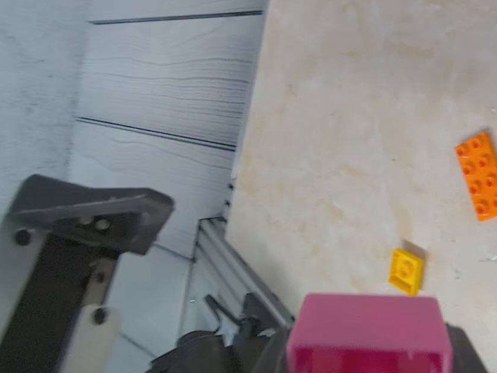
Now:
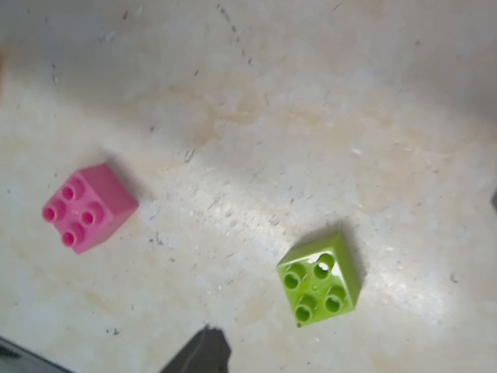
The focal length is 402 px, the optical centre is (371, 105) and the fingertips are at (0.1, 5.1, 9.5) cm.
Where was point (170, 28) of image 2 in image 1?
out of view
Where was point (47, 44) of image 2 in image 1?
[453, 256]
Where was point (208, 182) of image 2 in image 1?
out of view
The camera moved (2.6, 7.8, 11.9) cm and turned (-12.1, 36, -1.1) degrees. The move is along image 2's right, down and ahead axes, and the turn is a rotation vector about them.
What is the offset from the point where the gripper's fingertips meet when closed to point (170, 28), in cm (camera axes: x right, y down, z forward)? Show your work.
Match in image 1: out of view, so can't triangulate
Estimated depth ≈ 21.8 cm
Right of the camera ≈ -10.9 cm
Down from the camera ≈ -3.9 cm
Offset = (right, down, depth) - fingertips = (-10.9, -3.9, 21.8) - (0.1, 5.1, 9.5) = (-11.0, -9.0, 12.3) cm
If I closed now, would that point be between the fingertips? no
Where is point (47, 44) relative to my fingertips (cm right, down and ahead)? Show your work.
Match in image 1: (453, 256)
Lens distortion: small
Without the rotation = (453, 256) rotated by (12.1, -36, 1.1) degrees = (188, 169)
Shift in x = 188 - 47 = 141 px
Pixels from centre = 188 - 371 = -183 px
Depth = (focal length × move right - pixels from centre × move ahead) / shift = (402 × 2.6 - (-183) × 11.9) / 141 = (1045.2 - (-2177.7)) / 141 = 3222.9 / 141 = 22.9 cm
Right of the camera ≈ -18.5 cm
Down from the camera ≈ -3.3 cm
Offset = (right, down, depth) - fingertips = (-18.5, -3.3, 22.9) - (0.1, 5.1, 9.5) = (-18.6, -8.4, 13.4) cm
If I closed now, would that point be between the fingertips? no
